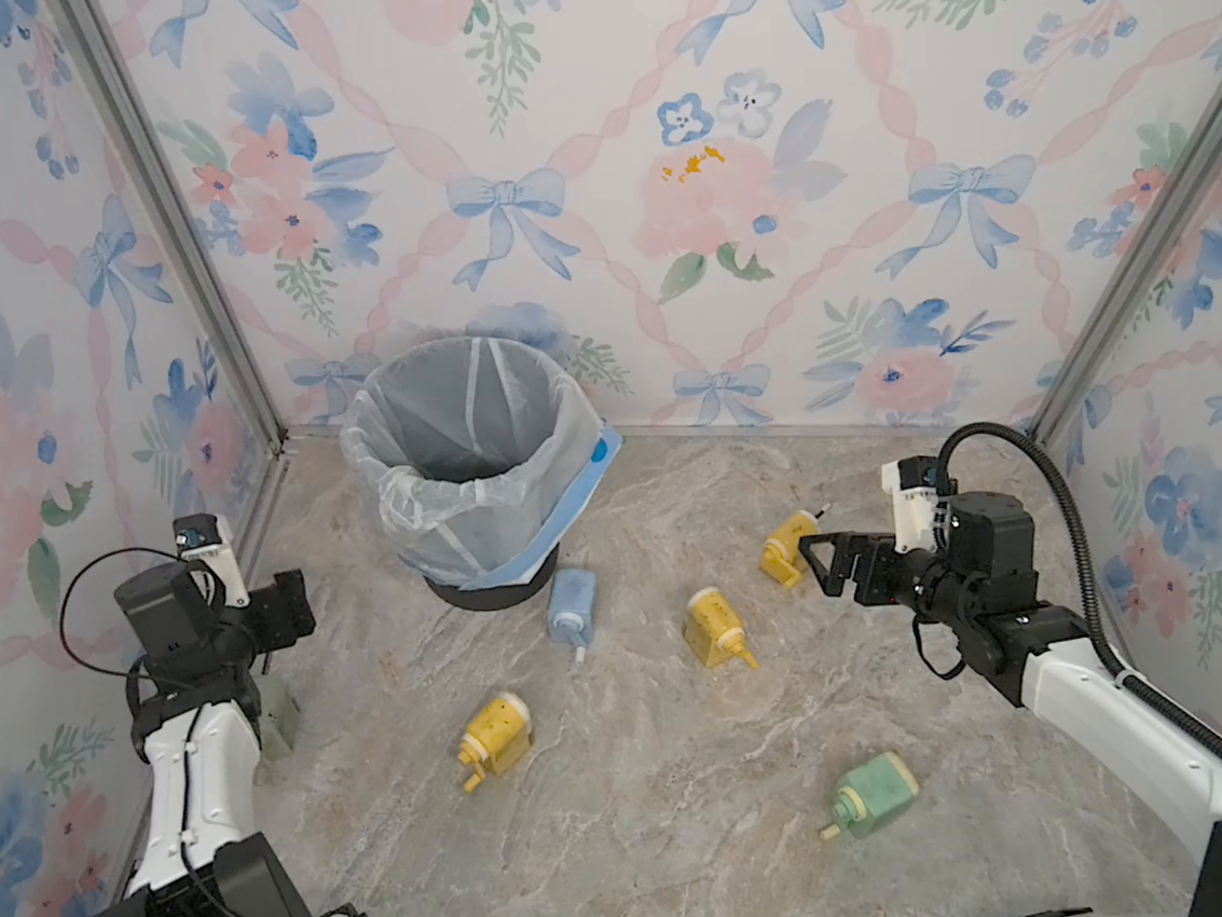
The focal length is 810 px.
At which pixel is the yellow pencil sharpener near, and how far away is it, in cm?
(497, 740), 84.8 cm
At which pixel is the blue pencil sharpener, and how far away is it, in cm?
(574, 593), 95.9 cm
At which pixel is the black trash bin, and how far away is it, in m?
(476, 601), 1.034 m
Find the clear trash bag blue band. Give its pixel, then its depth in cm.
(489, 451), 103.1 cm
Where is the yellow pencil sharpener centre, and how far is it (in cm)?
(713, 629), 93.2 cm
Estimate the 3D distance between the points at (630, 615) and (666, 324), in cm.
40.9
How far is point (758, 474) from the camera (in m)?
1.182
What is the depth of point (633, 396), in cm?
122.8
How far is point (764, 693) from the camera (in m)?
0.966
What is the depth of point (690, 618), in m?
0.956
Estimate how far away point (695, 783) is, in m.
0.896
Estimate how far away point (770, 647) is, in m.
1.003
